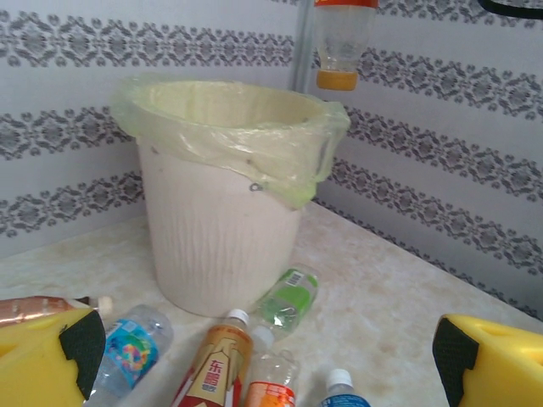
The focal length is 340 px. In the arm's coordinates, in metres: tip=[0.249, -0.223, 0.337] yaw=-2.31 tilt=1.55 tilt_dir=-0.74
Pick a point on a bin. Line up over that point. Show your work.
Bin: at (220, 230)
Where the gripper would land: below the picture
Gap right in the picture ≈ -0.041 m
Gap up in the picture ≈ 0.282 m
Picture right, in the arm's axes = (cos(yaw), sin(yaw)) = (cos(-2.31), sin(-2.31)) = (-0.674, -0.739)
Picture up, in the arm's axes = (-sin(yaw), cos(yaw)) = (0.739, -0.674)
Move = gap right × picture right + gap up × picture up = -0.041 × (-0.674, -0.739) + 0.282 × (0.739, -0.674) = (0.236, -0.160) m
New position = tip + move = (0.249, -0.223) + (0.236, -0.160) = (0.485, -0.383) m
Length of the move = √(0.236² + (-0.160)²) = 0.285 m
Lined up before the move (within 0.02 m)? 0.285 ≥ 0.02, so no
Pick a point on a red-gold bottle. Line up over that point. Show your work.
Red-gold bottle: at (212, 369)
Where the gripper would land: below the picture
Gap right in the picture ≈ -0.028 m
Gap up in the picture ≈ 0.170 m
Picture right, in the arm's axes = (cos(yaw), sin(yaw)) = (cos(-2.31), sin(-2.31)) = (-0.674, -0.739)
Picture up, in the arm's axes = (-sin(yaw), cos(yaw)) = (0.739, -0.674)
Move = gap right × picture right + gap up × picture up = -0.028 × (-0.674, -0.739) + 0.170 × (0.739, -0.674) = (0.145, -0.094) m
New position = tip + move = (0.249, -0.223) + (0.145, -0.094) = (0.394, -0.317) m
Length of the move = √(0.145² + (-0.094)²) = 0.173 m
Lined up before the move (within 0.02 m)? 0.173 ≥ 0.02, so no
